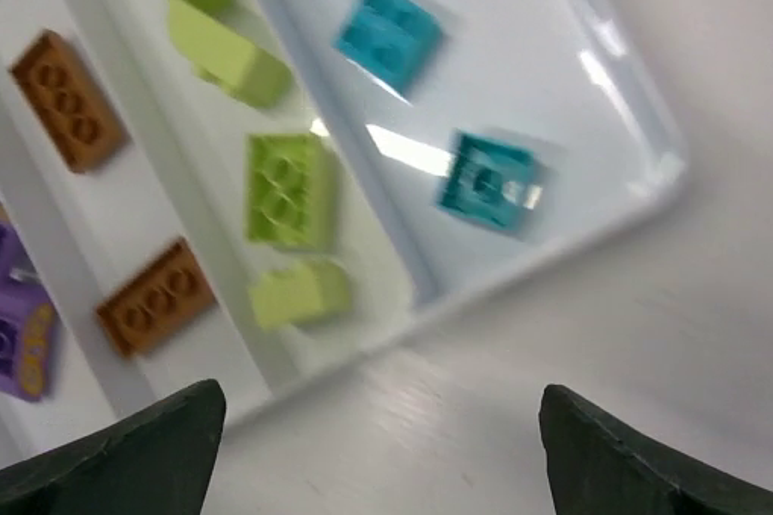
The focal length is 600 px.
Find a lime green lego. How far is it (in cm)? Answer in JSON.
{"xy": [228, 61], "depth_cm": 24.0}
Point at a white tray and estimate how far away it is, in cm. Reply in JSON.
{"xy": [90, 229], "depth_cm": 30.4}
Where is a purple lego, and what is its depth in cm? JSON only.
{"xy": [15, 311], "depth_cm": 30.0}
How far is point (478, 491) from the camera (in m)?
0.27
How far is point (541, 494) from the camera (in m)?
0.26
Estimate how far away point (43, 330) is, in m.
0.31
